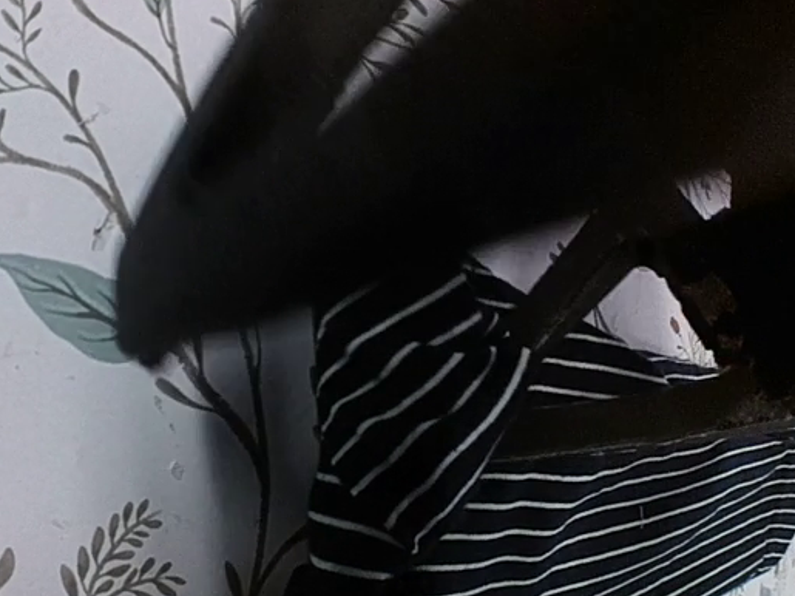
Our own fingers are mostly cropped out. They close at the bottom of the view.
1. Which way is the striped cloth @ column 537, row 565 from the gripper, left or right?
right
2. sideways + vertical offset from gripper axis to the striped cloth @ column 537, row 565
right 50 mm / down 22 mm
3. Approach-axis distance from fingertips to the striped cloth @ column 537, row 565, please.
18 mm
